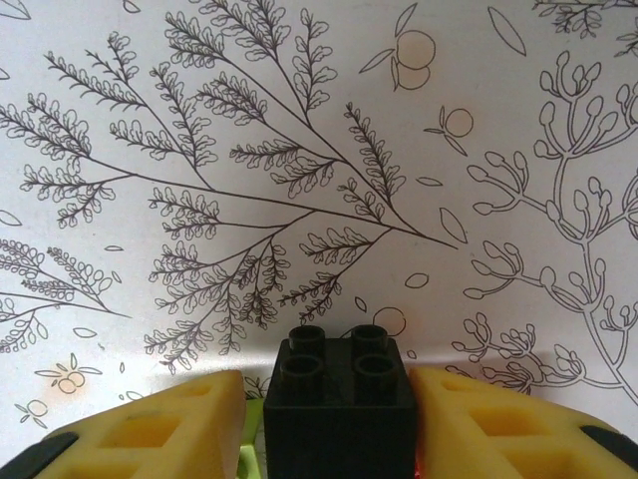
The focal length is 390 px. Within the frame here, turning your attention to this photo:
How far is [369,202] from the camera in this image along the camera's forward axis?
10.1 cm

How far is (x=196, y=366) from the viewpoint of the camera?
0.112 m

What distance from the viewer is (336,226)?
10.2 centimetres

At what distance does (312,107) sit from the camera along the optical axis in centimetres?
9.6

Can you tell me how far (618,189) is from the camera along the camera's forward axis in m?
0.098

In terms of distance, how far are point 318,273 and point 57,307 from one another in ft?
0.246

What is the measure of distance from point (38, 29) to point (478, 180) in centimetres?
11.5

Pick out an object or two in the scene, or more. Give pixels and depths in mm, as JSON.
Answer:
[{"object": "black brick", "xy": [340, 399], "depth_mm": 80}]

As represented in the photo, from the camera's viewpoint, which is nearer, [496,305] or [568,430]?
[568,430]

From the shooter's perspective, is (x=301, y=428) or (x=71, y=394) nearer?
(x=301, y=428)

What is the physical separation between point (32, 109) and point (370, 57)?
86 millimetres

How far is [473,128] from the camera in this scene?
0.096m

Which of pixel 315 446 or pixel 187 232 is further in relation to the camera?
pixel 187 232

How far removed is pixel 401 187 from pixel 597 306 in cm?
6.3

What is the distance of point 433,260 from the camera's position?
10.3 centimetres

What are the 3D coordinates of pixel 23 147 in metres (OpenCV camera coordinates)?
(-0.078, -0.024, 0.100)

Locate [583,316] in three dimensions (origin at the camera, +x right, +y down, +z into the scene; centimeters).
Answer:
(7.2, 2.1, 10.5)

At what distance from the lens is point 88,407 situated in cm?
11.6
